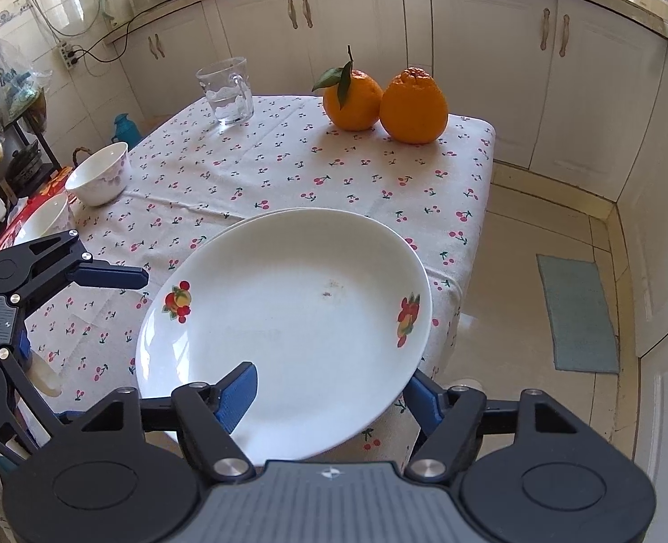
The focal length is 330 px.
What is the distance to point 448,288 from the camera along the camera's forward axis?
0.24 meters

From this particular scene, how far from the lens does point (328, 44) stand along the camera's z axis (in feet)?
3.23

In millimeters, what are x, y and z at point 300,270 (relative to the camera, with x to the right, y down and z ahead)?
(-22, -1, 216)

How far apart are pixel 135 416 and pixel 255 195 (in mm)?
298

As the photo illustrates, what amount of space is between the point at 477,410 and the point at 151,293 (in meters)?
0.28

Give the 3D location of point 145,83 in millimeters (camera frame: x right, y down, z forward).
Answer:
(-1038, -1073, 1432)

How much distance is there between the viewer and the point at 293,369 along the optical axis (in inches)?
6.82

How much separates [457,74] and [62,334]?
1.16 m

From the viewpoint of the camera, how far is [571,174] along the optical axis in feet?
3.04

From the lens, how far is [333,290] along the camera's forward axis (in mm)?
201

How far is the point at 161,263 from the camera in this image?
11.61 inches

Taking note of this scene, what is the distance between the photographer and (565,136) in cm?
84.3

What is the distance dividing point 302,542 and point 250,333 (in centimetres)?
16.5

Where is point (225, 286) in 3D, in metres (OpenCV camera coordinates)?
(-0.072, 0.010, 0.214)

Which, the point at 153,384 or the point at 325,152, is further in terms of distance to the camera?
the point at 325,152

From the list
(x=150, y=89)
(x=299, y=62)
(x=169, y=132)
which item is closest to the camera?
(x=169, y=132)

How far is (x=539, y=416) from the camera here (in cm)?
7.3

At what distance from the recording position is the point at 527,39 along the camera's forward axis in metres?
0.68

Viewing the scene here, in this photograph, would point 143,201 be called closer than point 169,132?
Yes

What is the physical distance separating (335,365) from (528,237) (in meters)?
1.02

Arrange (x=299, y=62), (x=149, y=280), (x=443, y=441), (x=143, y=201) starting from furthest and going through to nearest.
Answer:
(x=299, y=62) → (x=143, y=201) → (x=149, y=280) → (x=443, y=441)

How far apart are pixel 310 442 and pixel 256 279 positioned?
0.12 metres

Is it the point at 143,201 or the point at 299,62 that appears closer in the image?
the point at 143,201
